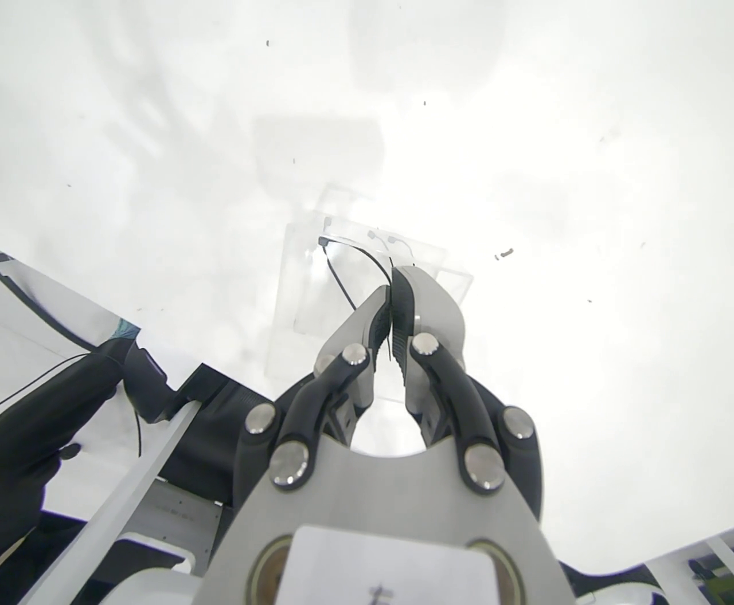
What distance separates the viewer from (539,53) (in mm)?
126

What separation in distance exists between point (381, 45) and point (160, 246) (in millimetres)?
168

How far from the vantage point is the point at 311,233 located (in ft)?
0.52

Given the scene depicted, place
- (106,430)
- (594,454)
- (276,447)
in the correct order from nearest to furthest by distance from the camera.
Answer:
(276,447) → (594,454) → (106,430)

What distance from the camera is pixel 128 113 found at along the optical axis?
13.0 cm

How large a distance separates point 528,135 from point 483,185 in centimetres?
3.3

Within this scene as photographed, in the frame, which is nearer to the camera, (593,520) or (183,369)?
(593,520)

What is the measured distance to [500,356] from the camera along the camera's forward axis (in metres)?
0.20

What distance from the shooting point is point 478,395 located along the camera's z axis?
7.3 cm

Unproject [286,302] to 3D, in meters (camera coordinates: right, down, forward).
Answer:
(-0.071, 0.014, 0.177)

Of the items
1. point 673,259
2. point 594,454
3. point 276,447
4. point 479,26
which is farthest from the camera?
point 594,454

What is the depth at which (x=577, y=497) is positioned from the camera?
0.931 ft

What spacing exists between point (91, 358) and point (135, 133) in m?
0.92

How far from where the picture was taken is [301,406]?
0.07 metres

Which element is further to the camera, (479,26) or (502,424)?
(479,26)

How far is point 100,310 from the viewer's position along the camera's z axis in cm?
89.9

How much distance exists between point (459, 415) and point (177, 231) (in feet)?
0.60

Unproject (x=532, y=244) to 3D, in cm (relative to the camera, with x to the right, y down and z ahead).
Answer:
(9.3, -2.5, 16.6)

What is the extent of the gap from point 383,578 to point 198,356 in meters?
0.21

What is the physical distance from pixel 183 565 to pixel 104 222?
660 mm

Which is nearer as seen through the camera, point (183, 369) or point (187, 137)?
point (187, 137)

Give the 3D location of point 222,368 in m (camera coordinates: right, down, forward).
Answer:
(-0.128, 0.066, 0.197)

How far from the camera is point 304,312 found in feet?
0.59
